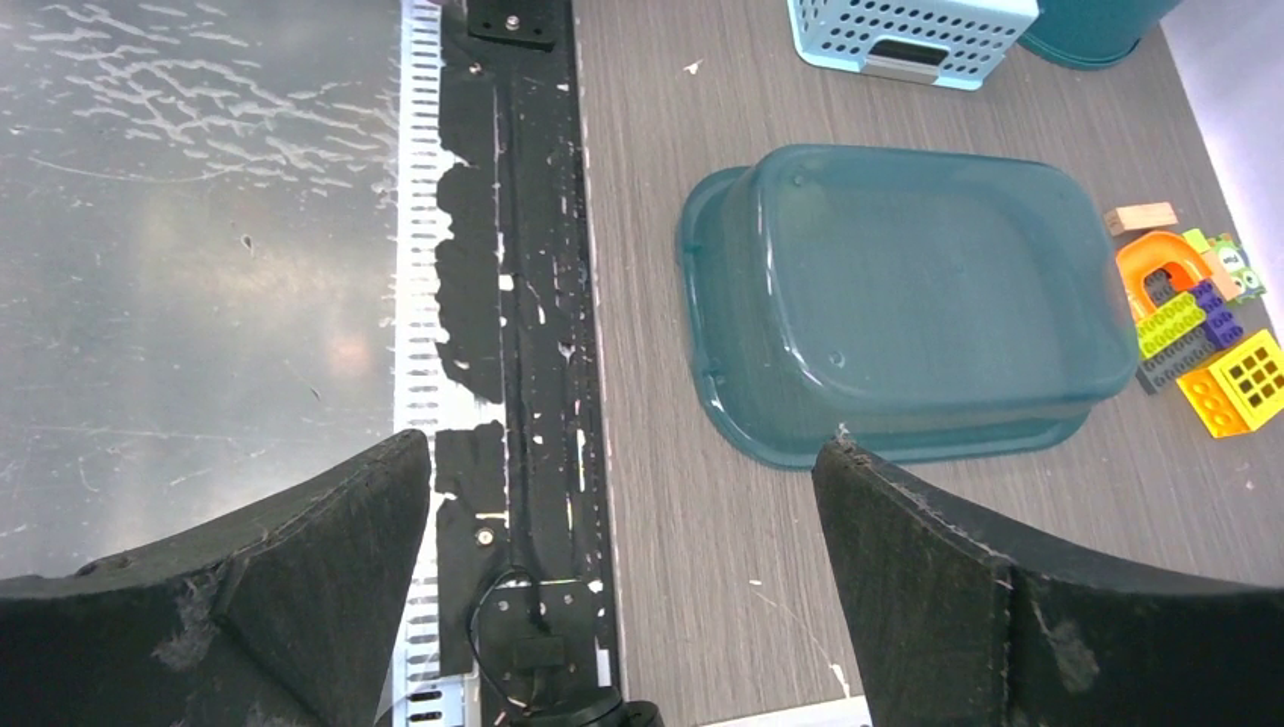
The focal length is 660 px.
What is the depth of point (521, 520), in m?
0.418
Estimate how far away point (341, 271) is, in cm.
43.2
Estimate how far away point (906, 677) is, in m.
0.101
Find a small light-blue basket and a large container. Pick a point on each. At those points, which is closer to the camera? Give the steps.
Small light-blue basket: pixel (928, 41), depth: about 59.1 cm
Large container: pixel (907, 303), depth: about 44.5 cm
Comparison: 44.5 < 59.1
Answer: large container
